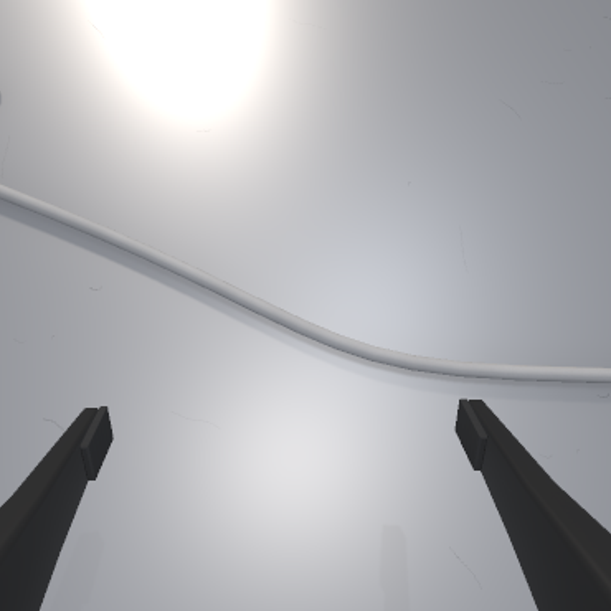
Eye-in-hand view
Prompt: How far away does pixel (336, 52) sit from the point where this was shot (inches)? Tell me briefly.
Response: The distance between the lens and pixel (336, 52) is 10.8 in.

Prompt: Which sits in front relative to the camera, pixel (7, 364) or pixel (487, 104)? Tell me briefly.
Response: Out of pixel (7, 364) and pixel (487, 104), closest to the camera is pixel (7, 364).

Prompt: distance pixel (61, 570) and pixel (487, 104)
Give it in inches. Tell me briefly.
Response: The actual distance between pixel (61, 570) and pixel (487, 104) is close to 10.5 in.

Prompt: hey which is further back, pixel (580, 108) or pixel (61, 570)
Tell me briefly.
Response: Depth comparison of pixel (580, 108) and pixel (61, 570): the farther is pixel (580, 108).

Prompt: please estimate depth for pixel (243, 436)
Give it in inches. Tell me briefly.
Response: Measured from the camera, pixel (243, 436) is 7.9 in away.

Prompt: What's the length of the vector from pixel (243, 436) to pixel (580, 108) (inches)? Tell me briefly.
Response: The distance of pixel (243, 436) from pixel (580, 108) is about 8.8 in.

